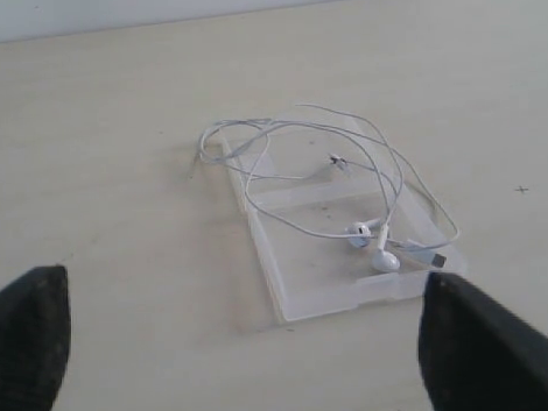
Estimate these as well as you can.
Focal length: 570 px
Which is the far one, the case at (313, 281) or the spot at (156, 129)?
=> spot at (156, 129)
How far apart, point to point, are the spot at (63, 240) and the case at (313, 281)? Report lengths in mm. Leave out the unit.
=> 163
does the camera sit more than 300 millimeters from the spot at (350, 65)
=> yes
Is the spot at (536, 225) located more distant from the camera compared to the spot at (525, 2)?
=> no
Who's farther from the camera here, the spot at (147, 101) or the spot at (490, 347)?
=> spot at (147, 101)
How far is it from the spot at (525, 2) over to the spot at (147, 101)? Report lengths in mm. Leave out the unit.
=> 465
